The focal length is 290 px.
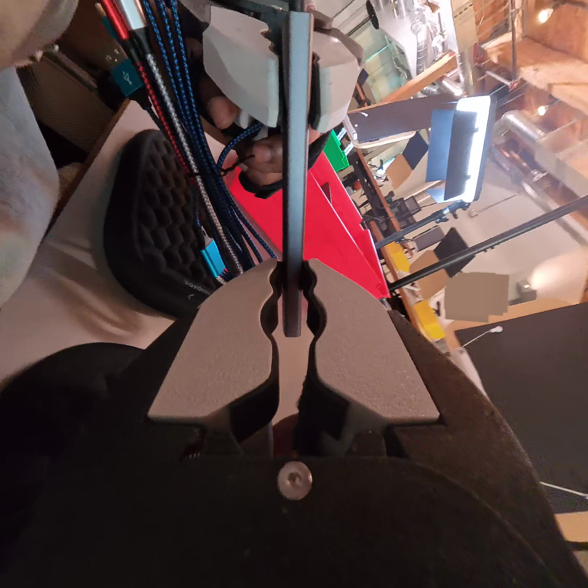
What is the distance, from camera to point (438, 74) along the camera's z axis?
15.240 feet

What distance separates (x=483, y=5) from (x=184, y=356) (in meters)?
6.000

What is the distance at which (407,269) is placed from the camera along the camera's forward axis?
242.6 cm

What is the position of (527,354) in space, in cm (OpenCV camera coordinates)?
(41.1, 10.5, 51.9)

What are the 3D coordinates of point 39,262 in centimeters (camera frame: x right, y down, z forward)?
(-13.4, -1.7, 15.2)

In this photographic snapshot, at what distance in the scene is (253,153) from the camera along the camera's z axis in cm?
18.2

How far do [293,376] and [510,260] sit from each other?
544.3cm

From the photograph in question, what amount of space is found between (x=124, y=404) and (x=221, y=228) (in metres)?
0.092

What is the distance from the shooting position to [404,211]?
12.024 ft

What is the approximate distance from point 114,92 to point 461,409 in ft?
1.444

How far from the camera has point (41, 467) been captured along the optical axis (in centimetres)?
11.2

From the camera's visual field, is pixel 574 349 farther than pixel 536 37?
No

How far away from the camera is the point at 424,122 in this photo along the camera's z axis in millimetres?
1075

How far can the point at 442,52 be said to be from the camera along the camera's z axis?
4.741m

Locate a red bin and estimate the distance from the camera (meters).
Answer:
[325, 230], 0.388 meters

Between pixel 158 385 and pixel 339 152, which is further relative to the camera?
pixel 339 152

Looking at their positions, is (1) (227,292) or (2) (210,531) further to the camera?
(1) (227,292)

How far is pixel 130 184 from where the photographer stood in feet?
0.683

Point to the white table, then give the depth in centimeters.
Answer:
[60,290], 15.6 centimeters

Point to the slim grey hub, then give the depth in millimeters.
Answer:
[295,196], 107 millimeters
